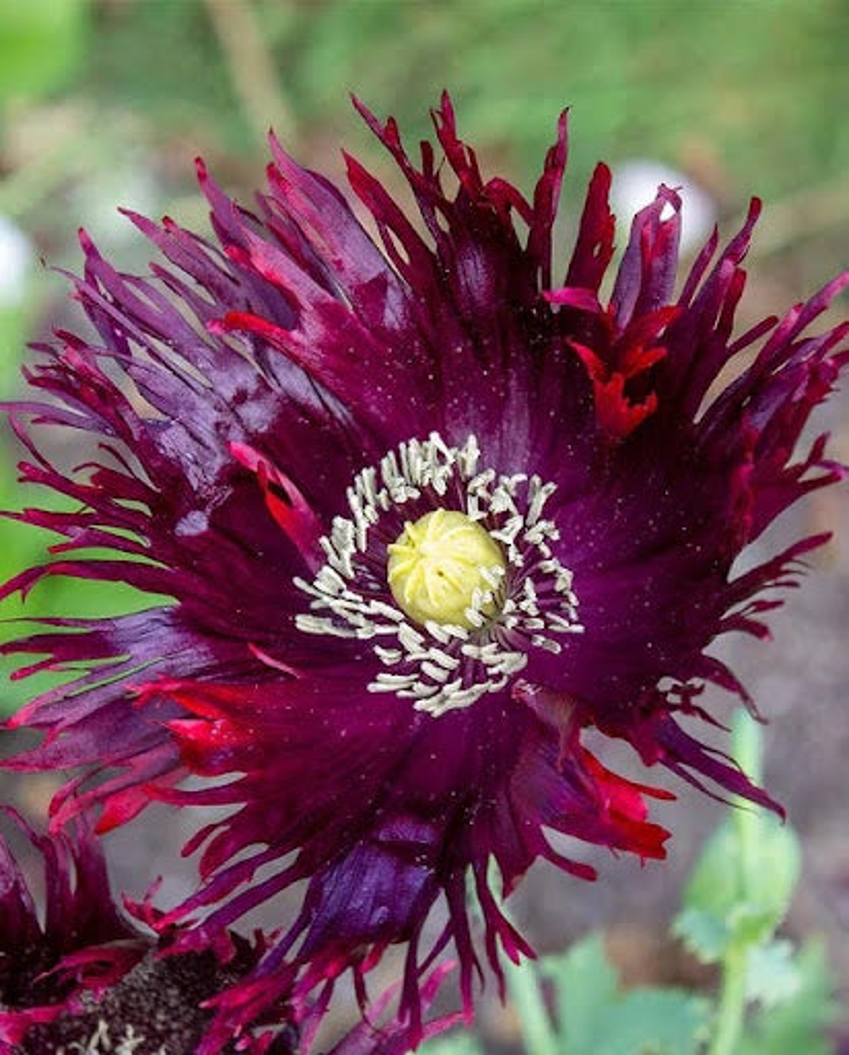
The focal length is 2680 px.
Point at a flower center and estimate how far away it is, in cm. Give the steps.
Pixel: (442, 575)
Opposite edges: (400, 444), (481, 697)
Span in the image = √((481 − 400)² + (697 − 444)²) = 266 px
True span ≈ 3.0 cm
Distance from the camera = focal length × true span / span in the image = 2680 × 3.0 / 266 = 30.2 cm
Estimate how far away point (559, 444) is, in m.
0.307
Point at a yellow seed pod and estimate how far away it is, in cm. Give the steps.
Pixel: (444, 567)
Opposite edges: (411, 617), (474, 522)
Span in the image = √((474 − 411)² + (617 − 522)²) = 114 px
True span ≈ 1.3 cm
Distance from the camera = focal length × true span / span in the image = 2680 × 1.3 / 114 = 30.6 cm
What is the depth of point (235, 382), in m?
0.296
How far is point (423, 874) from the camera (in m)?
0.271
